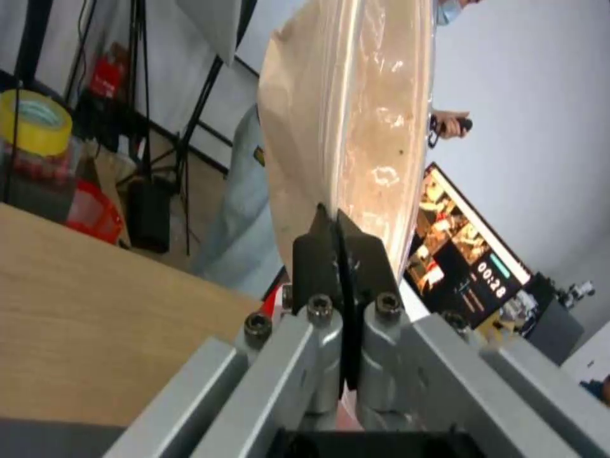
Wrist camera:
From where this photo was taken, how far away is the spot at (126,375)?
about 18 inches
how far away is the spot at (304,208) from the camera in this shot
about 7 inches
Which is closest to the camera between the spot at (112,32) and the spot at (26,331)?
the spot at (26,331)
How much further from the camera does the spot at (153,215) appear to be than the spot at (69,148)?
about 42 inches
